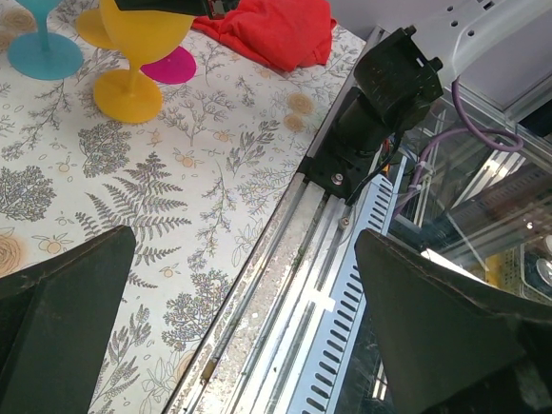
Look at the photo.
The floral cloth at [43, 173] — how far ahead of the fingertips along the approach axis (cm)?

15.3 cm.

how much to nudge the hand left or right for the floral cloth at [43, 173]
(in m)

Roughly 0.190 m left.

